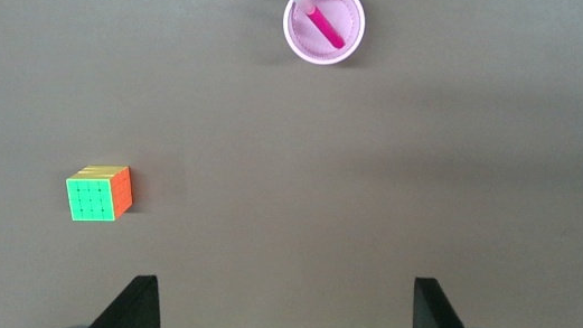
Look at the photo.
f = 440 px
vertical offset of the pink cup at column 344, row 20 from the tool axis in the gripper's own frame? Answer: up 0.179 meters
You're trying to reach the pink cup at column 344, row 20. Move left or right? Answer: right
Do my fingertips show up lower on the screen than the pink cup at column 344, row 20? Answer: yes
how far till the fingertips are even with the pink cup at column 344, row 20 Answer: approx. 0.401 meters
